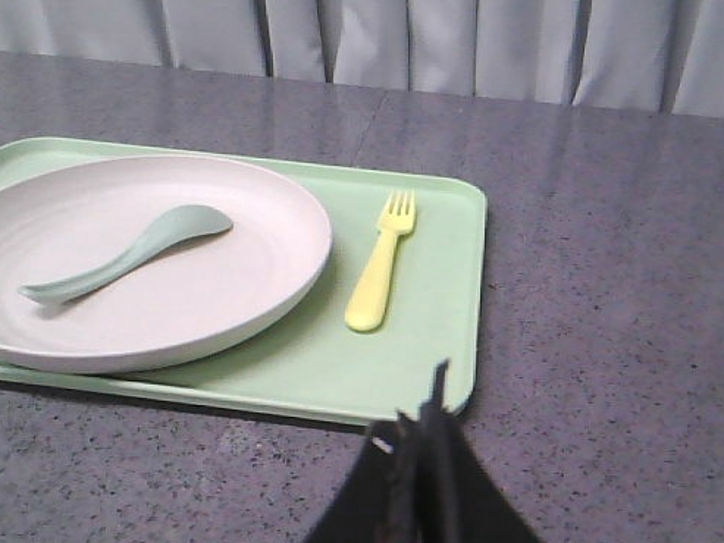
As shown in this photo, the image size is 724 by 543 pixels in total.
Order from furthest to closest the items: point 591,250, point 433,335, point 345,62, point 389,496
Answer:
point 345,62 > point 591,250 > point 433,335 > point 389,496

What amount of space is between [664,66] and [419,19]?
9.85 inches

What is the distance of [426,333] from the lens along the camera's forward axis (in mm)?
411

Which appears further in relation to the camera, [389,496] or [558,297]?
[558,297]

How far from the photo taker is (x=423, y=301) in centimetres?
43.8

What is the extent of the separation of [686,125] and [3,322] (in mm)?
615

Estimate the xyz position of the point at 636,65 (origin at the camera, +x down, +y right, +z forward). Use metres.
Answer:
(-0.206, 0.275, 0.715)

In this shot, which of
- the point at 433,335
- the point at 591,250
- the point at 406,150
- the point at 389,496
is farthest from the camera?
the point at 406,150

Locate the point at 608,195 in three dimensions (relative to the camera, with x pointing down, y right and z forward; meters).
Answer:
(-0.060, 0.197, 0.570)

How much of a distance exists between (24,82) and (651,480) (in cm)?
68.9

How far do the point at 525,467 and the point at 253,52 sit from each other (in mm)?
584

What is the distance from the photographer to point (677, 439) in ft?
1.143

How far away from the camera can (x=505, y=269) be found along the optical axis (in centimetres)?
47.5

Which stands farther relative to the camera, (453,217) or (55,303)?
(453,217)

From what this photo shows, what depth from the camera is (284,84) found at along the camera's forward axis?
0.771 meters

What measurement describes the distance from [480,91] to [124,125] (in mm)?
357

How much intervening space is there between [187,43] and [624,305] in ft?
1.826

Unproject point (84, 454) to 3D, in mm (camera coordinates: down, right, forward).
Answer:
(83, -126, 339)

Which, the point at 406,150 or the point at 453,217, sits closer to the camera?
the point at 453,217

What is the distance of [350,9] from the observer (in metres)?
0.743

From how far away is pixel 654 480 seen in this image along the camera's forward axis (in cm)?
32.7

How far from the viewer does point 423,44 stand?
2.458 ft

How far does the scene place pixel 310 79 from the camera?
2.579 feet
